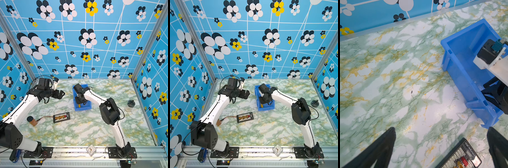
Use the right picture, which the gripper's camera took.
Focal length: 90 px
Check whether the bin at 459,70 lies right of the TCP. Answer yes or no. yes
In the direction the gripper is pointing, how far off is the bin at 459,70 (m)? roughly 0.146 m
